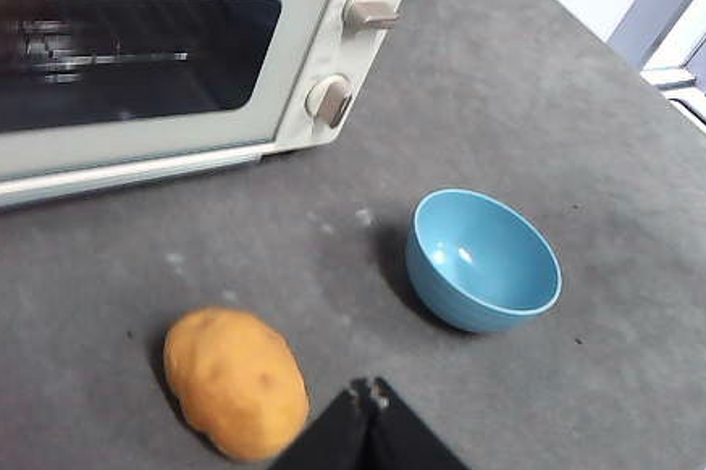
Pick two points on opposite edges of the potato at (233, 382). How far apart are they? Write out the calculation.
Physical span ≈ 6.8 cm
Edges: (179, 411), (291, 353)
Apparent span = √((291 − 179)² + (411 − 353)²) = 126 px
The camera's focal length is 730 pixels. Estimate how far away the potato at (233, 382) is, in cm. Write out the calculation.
Depth = focal length × physical span / apparent span = 730 × 6.8 / 126 = 39.4 cm
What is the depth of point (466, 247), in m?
0.585
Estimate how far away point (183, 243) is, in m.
0.502
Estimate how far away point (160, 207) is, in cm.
51.5
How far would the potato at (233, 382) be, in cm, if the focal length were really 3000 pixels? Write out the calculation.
Depth = focal length × physical span / apparent span = 3000 × 6.8 / 126 = 161.9 cm
